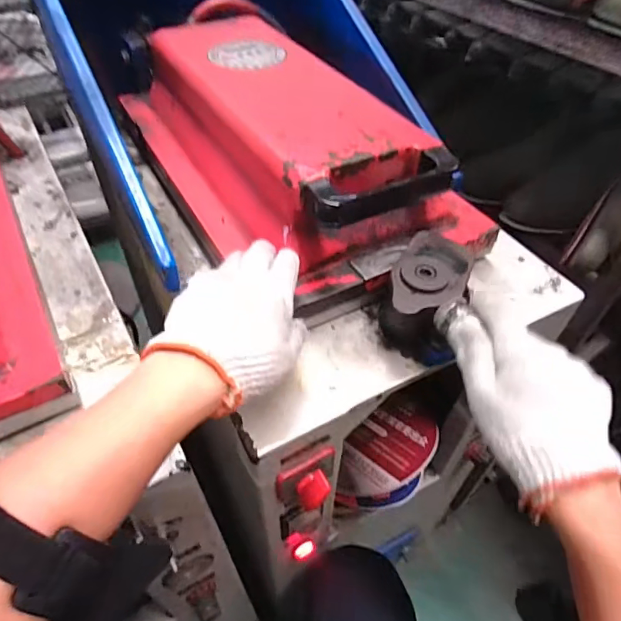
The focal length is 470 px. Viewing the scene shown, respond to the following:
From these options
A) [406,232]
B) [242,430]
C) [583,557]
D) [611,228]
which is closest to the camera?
[583,557]

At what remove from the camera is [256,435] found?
0.388m

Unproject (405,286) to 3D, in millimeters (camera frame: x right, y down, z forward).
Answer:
(83, -20, 413)

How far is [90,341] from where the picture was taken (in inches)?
17.88

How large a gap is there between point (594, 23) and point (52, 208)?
2.086ft

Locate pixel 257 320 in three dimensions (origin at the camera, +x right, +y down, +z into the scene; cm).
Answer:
(-3.7, 0.8, 32.6)

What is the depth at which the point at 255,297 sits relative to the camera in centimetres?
34.5

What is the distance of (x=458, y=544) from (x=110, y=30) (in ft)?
3.950

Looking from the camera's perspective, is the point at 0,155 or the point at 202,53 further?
the point at 0,155

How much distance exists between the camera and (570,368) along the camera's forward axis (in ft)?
1.067

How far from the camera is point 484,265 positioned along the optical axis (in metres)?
0.540

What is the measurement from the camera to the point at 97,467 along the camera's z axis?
227 mm

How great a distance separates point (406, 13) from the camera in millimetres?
1092

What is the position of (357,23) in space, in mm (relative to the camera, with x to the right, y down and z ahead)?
(69, -419, 710)

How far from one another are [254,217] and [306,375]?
175 mm

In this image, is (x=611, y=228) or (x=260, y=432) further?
(x=611, y=228)

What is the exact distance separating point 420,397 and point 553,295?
0.272m

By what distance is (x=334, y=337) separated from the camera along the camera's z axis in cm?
46.0

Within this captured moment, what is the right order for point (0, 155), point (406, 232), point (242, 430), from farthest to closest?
point (0, 155) > point (406, 232) > point (242, 430)

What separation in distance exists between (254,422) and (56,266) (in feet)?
1.010

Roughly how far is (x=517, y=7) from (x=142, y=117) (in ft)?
1.611

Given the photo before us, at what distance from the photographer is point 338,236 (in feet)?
1.504
